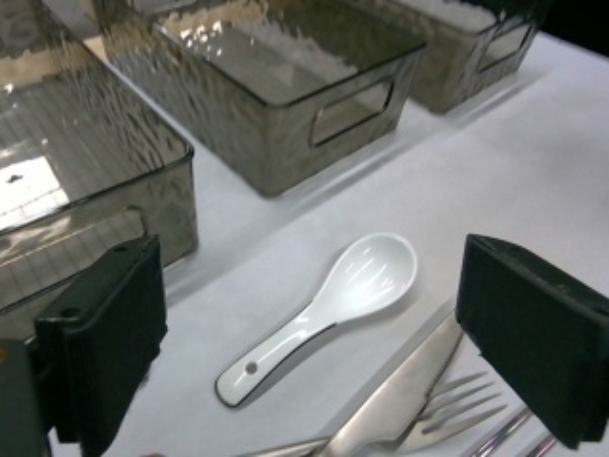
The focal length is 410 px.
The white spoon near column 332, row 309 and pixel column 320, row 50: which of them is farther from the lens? pixel column 320, row 50
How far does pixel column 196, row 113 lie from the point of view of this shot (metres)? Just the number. 0.308
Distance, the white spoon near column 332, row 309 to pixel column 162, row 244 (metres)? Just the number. 0.102
